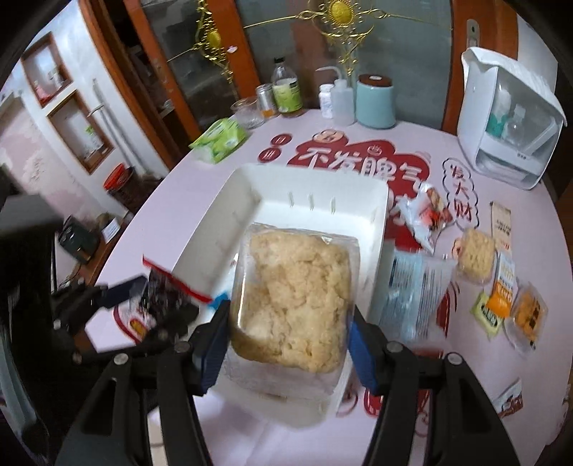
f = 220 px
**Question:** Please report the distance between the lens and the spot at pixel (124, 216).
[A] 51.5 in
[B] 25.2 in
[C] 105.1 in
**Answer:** A

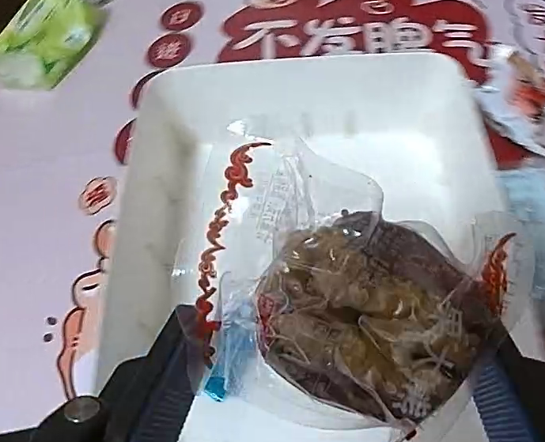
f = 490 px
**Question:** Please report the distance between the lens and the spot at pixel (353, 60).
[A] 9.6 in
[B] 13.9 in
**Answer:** B

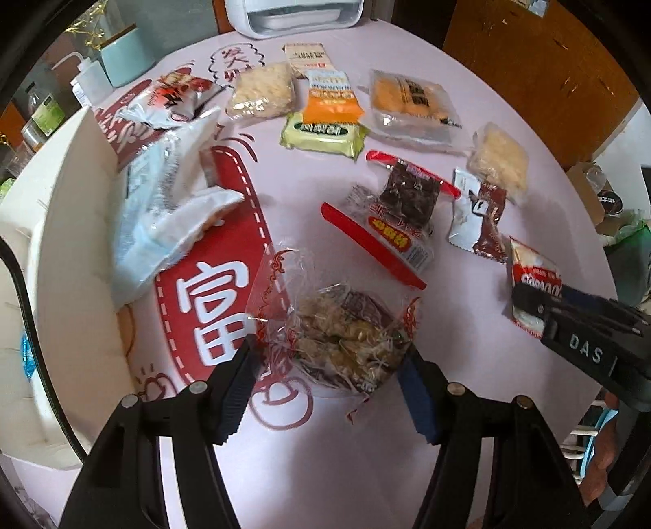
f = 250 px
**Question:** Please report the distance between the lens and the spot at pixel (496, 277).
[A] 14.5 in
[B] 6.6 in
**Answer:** B

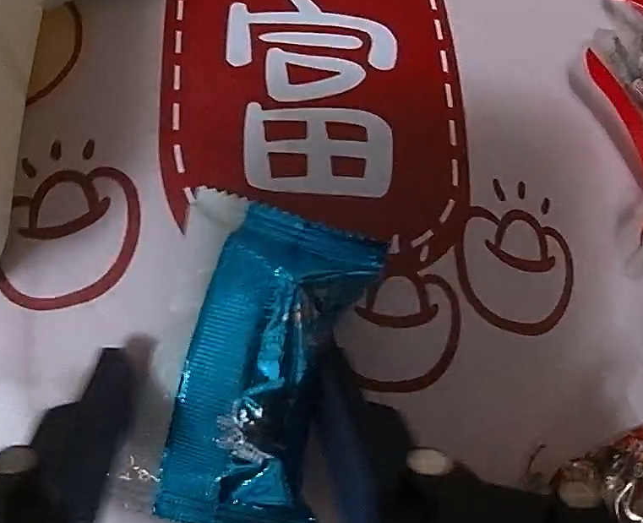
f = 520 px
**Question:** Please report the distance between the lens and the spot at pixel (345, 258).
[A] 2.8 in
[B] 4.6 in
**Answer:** B

